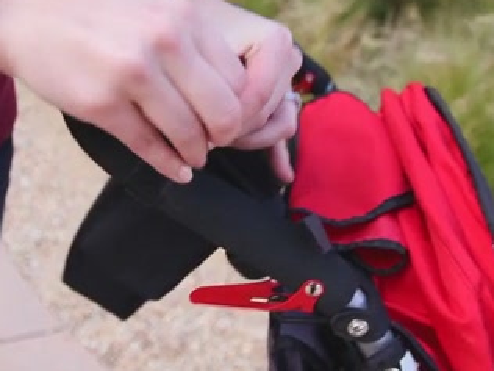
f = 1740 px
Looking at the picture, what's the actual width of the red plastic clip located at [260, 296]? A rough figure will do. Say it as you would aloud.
Fifteen millimetres.
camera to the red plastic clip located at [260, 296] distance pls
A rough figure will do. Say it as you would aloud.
Nine hundred forty-nine millimetres.
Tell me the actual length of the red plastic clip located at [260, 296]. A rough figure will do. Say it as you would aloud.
Seventy millimetres.
